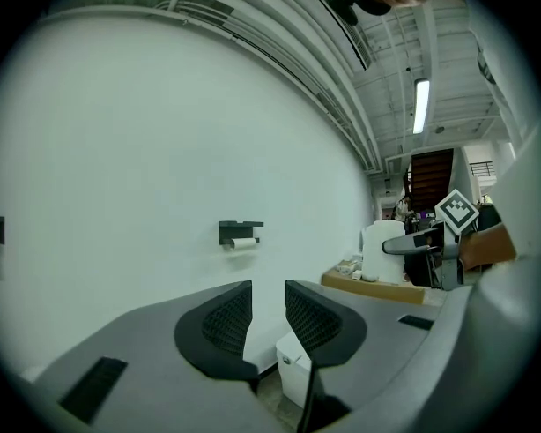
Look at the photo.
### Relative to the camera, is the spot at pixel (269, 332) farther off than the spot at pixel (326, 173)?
no

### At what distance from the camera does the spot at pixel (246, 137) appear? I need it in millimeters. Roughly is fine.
around 654 mm

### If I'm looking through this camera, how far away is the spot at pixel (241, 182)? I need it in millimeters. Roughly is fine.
around 623 mm

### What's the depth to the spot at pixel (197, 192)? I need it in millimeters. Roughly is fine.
around 485 mm

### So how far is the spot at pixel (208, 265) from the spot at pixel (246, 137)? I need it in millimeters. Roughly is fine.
around 667 mm

